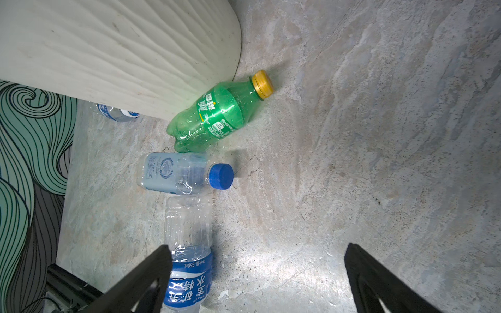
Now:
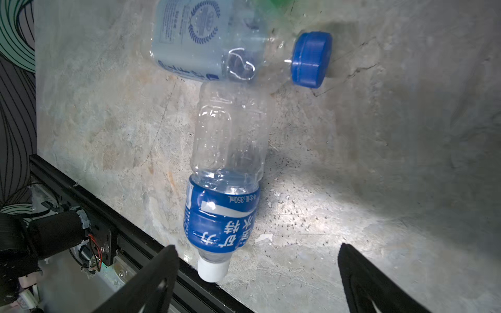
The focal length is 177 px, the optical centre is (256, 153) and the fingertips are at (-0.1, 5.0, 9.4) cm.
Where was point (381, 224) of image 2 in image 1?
[283, 263]
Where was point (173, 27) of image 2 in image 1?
[152, 171]
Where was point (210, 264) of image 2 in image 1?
out of view
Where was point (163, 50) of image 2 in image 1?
[148, 181]
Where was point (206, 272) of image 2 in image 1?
out of view
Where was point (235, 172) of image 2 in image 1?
[188, 247]
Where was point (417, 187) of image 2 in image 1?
[293, 234]
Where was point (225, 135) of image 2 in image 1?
[179, 226]
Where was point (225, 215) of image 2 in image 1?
[183, 278]
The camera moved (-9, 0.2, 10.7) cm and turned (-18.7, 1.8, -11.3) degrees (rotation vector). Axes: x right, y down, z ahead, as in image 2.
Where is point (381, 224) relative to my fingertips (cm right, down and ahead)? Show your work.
Match in image 1: (283, 263)
Lens distortion: small
Corrected for the turn = (283, 263) rotated by (18.7, -1.8, 11.3) degrees = (260, 197)
Shift in x = 260 - 381 = -121 px
Pixels from centre = 260 - 256 = 4 px
Depth = (focal length × move right - pixels from centre × move ahead) / shift = (177 × (-9) - 4 × 10.7) / (-121) = (-1593 - 42.8) / (-121) = -1635.8 / (-121) = 13.5 cm
Right of the camera ≈ 9.5 cm
Down from the camera ≈ 5.0 cm
Offset = (right, down, depth) - fingertips = (9.5, 5.0, 13.5) - (-0.1, 5.0, 9.4) = (9.6, 0.0, 4.1) cm
Is that point where the fingertips would close? no
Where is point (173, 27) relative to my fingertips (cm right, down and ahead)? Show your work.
Match in image 1: (152, 171)
Lens distortion: small, but non-square pixels can throw off triangulation
Depth by eye ≈ 13.7 cm
Right of the camera ≈ -6.5 cm
Down from the camera ≈ -9.2 cm
Offset = (right, down, depth) - fingertips = (-6.5, -9.2, 13.7) - (-0.1, 5.0, 9.4) = (-6.4, -14.2, 4.3) cm
Is that point where the fingertips would close? no
